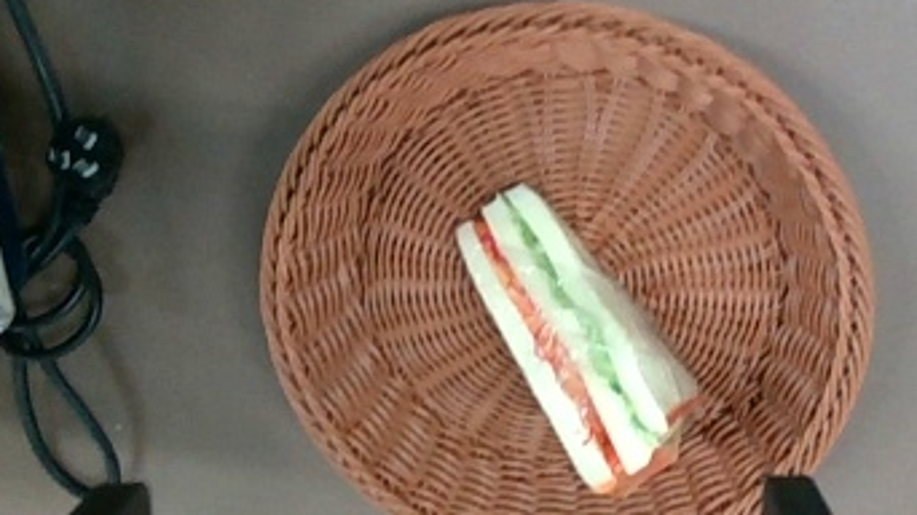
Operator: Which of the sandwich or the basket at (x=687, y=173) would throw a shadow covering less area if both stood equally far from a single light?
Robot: the sandwich
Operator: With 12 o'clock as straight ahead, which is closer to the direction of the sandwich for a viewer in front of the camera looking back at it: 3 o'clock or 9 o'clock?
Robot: 9 o'clock
